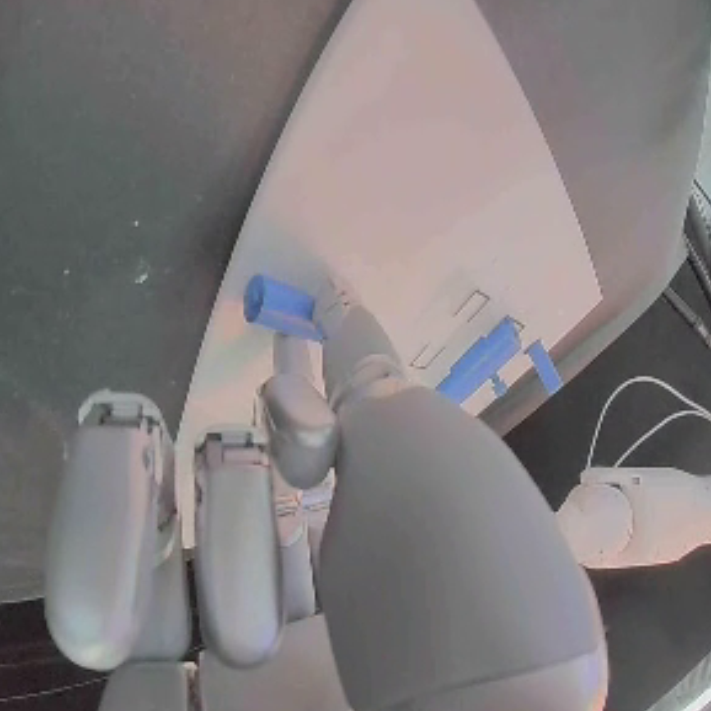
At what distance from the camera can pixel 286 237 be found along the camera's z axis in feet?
0.362

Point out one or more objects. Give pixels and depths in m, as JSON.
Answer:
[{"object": "board", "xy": [458, 146], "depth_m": 0.112}, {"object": "blue block", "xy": [485, 355], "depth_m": 0.199}]

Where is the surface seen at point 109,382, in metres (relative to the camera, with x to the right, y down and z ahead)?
(-0.102, 0.006, 0.117)

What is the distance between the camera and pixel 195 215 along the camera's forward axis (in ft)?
0.307

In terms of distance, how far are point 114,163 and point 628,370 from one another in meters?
0.865

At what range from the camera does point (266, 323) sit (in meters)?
0.118

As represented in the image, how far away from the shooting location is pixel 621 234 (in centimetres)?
22.9

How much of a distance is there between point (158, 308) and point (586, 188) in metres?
0.225

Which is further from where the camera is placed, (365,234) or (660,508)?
(660,508)

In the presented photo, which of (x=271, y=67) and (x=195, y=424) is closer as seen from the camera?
(x=271, y=67)

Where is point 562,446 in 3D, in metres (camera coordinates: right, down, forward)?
(0.509, 0.168, 0.708)

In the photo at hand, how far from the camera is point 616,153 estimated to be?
15.1 cm

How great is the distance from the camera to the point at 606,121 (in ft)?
0.428

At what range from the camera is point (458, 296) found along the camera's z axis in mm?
183

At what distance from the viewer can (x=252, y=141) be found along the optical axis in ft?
0.285

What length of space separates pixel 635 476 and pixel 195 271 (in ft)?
1.688

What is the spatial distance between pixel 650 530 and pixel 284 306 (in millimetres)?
480

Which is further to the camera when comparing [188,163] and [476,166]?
[476,166]
